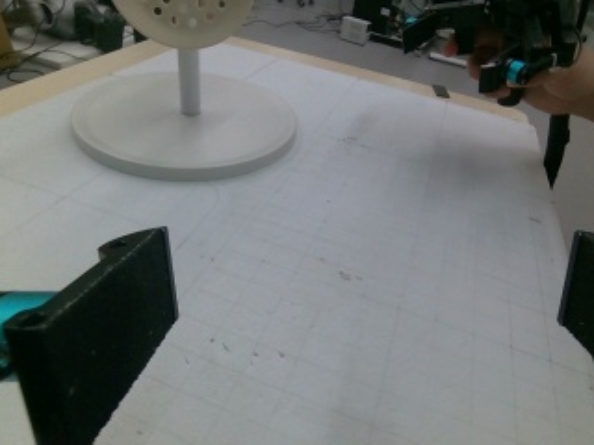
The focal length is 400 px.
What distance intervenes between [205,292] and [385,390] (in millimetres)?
119

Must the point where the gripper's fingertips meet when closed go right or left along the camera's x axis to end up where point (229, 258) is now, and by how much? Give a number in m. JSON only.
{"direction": "left", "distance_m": 0.063}

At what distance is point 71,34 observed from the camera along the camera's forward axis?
2132 mm

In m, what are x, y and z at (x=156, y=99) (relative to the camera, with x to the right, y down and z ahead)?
(-0.141, -0.125, 0.417)

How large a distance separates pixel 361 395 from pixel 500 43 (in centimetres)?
33.0

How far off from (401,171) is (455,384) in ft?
0.724

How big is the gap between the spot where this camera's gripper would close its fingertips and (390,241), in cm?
19.8

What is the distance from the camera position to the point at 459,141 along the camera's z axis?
453 millimetres

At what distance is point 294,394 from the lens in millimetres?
204

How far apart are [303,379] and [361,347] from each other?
0.129ft

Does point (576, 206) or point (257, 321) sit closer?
point (257, 321)

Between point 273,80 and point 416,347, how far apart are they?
1.321 feet

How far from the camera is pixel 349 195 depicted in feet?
1.132

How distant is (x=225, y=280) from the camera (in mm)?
258

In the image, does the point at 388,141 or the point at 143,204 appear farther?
the point at 388,141

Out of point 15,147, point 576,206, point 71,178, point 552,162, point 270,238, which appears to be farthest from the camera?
point 576,206

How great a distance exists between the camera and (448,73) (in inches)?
107.34

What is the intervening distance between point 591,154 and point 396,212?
89.03 inches

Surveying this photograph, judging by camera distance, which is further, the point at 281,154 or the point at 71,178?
the point at 281,154

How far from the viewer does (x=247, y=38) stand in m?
2.719

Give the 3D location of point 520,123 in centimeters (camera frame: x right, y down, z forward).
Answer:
(30.3, -13.4, 52.2)

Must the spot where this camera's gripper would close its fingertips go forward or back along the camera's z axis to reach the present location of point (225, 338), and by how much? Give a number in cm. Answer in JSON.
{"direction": "forward", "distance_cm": 11.3}

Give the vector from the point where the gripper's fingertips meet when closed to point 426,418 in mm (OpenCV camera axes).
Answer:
(47, 92, 87)

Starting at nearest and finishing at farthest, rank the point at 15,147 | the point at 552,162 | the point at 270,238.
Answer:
the point at 270,238
the point at 15,147
the point at 552,162

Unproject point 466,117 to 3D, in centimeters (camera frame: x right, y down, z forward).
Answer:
(22.3, -13.7, 51.2)

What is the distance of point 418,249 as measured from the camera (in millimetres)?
300

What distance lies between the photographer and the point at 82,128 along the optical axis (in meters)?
0.359
